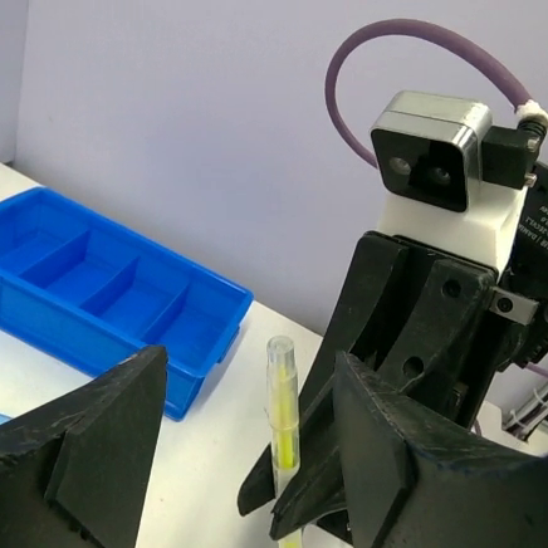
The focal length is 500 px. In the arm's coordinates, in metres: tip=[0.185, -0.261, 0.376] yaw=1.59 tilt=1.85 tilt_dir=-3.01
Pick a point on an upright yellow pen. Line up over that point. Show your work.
Upright yellow pen: at (287, 422)
Where the gripper would land: below the image
Error right in the image: about 0.023 m
Error up in the image: about 0.006 m
Image right, in the arm's axes = (cos(yaw), sin(yaw)) = (cos(1.59), sin(1.59)) = (-0.019, 1.000)
Image up, in the arm's axes = (-sin(yaw), cos(yaw)) = (-1.000, -0.019)
Move = error right * image right + error up * image up = 0.023 * (-0.019, 1.000) + 0.006 * (-1.000, -0.019) = (-0.006, 0.023) m
Goal = tip + move = (0.185, -0.261) + (-0.006, 0.023) = (0.179, -0.238) m
Distance to move = sqrt((-0.006)^2 + 0.023^2) = 0.024 m
Lined up before moving (within 0.02 m)? 0.024 >= 0.02, so no
